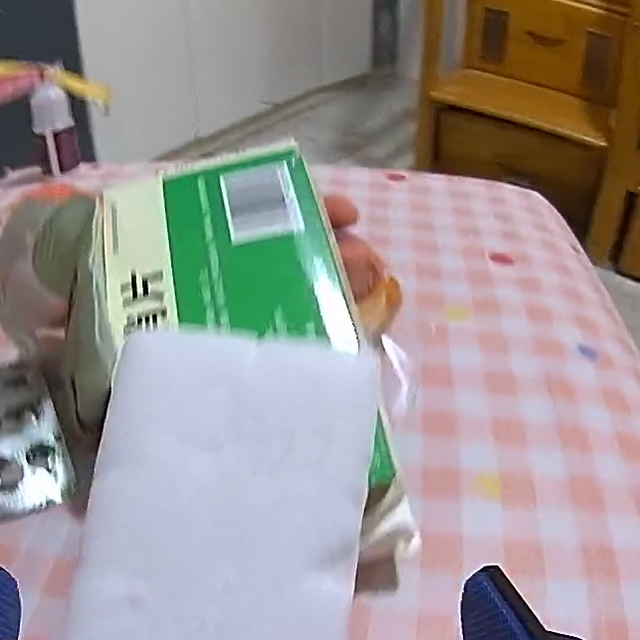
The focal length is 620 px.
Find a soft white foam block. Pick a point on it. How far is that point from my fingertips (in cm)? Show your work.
Where the fingertips would meet: pixel (244, 580), depth ≈ 12.9 cm
Soft white foam block: pixel (211, 594), depth ≈ 13.7 cm
Ahead = object depth − fingertip depth = 13.7 − 12.9 = 0.8 cm
Right of the fingertips ≈ -0.7 cm
Down from the fingertips ≈ 0.6 cm
Straight-line distance = √(ahead² + right² + down²) = √(0.8² + (-0.7)² + 0.6²) = 1.2 cm
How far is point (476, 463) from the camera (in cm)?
21.7
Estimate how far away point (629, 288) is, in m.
1.087
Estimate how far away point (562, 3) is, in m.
1.099
